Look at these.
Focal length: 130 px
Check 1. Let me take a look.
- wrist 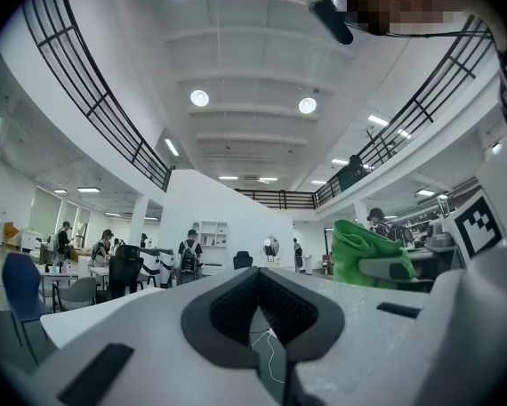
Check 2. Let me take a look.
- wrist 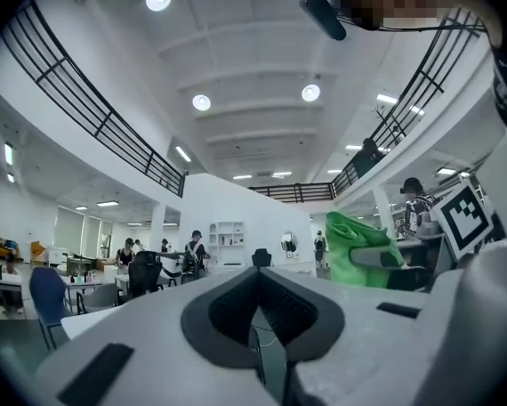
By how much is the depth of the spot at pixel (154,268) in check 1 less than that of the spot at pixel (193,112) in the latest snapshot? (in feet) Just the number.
7.2
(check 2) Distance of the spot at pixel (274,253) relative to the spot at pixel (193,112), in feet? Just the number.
18.2
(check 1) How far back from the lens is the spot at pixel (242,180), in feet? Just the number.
27.5
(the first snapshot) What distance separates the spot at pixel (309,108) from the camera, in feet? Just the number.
10.1
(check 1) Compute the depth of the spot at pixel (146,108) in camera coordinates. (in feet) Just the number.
8.2
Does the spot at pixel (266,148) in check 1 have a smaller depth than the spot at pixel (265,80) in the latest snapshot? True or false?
False
